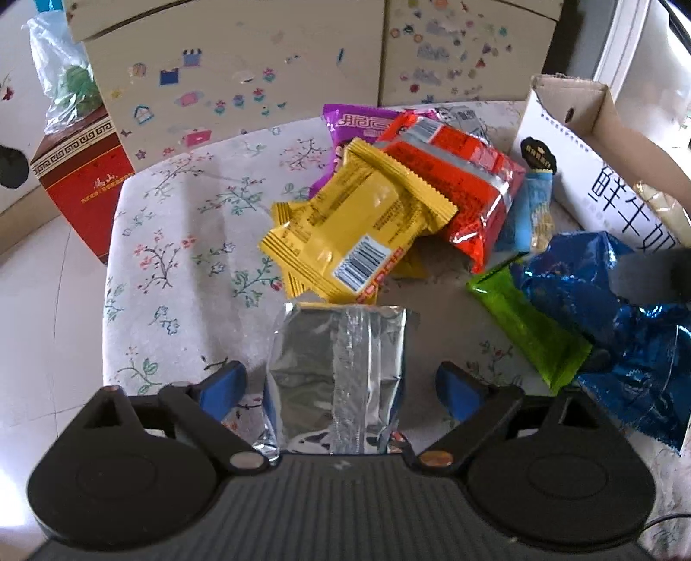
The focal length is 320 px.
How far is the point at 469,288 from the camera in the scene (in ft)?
0.574

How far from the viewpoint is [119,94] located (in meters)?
0.188

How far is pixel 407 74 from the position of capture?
0.924 ft

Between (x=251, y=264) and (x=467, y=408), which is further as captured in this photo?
(x=251, y=264)

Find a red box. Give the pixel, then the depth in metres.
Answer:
(82, 173), 0.356 metres

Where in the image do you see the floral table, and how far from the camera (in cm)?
(182, 225), 20.9 cm

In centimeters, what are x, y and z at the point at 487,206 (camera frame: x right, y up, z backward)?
(8.1, 4.6, -16.0)

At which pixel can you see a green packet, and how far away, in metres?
(531,333), 0.153 metres

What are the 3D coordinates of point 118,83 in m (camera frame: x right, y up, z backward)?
(-0.188, 0.173, -0.179)

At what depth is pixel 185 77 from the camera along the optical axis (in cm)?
20.6

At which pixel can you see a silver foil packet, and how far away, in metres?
(342,370), 0.121 metres

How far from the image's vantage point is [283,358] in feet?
0.410

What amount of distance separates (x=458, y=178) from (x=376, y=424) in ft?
0.451

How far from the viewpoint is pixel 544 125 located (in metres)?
0.196

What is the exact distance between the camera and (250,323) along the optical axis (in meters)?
0.167

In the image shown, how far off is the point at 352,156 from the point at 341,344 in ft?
0.321

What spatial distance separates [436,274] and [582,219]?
150 mm

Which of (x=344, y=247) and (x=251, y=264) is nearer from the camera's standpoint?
(x=344, y=247)

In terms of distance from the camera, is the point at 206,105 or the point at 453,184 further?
the point at 206,105

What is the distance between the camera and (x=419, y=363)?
0.512 ft

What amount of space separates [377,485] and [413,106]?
0.364m
